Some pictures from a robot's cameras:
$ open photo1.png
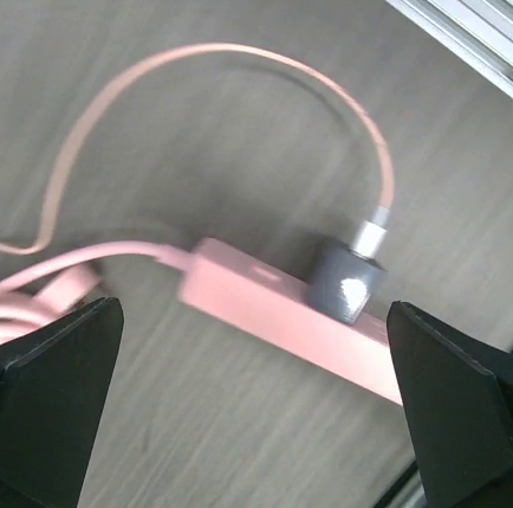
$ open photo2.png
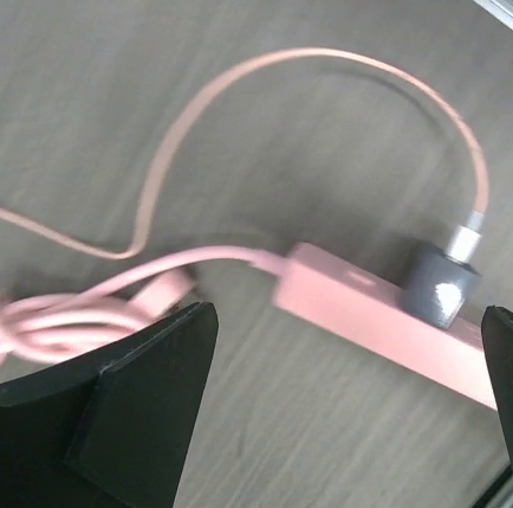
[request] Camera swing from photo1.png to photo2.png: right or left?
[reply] left
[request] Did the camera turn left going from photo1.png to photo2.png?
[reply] yes
